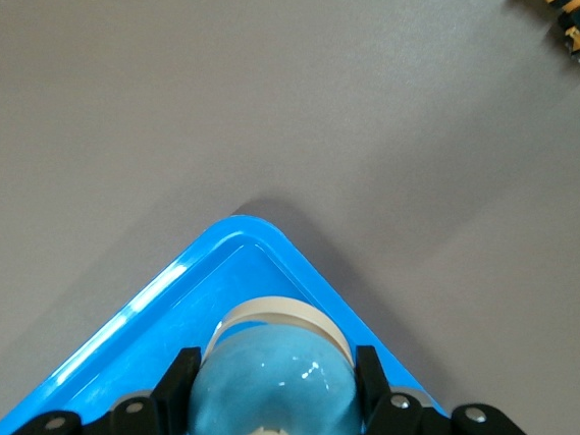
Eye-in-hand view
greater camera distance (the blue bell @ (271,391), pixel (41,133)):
pixel (41,133)
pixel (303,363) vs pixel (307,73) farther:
pixel (307,73)
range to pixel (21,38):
30.0 cm
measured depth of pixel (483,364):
29.8 cm
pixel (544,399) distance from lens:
29.7 cm
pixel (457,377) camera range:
30.1 cm
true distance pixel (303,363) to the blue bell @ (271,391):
1.3 cm
